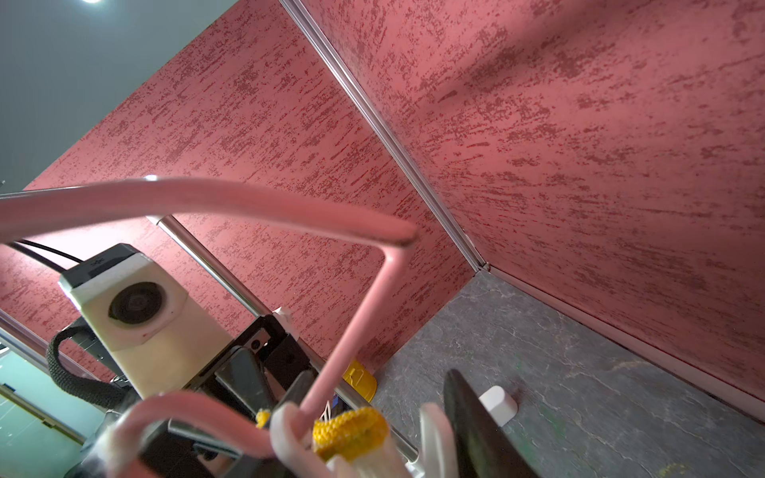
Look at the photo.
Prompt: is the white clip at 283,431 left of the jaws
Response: yes

